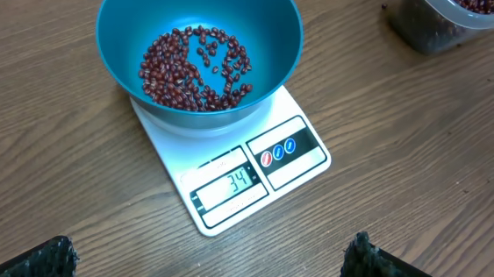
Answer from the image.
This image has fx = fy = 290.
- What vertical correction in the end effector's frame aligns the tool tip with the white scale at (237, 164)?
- down by 5.9 cm
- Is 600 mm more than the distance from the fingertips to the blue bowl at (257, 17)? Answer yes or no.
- yes
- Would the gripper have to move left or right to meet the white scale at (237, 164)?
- right
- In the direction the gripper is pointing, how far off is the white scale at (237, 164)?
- 17.1 cm
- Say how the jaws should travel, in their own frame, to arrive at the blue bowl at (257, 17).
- right by 4.3 cm / up by 6.9 cm / forward by 24.0 cm
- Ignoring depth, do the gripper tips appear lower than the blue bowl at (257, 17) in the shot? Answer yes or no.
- yes
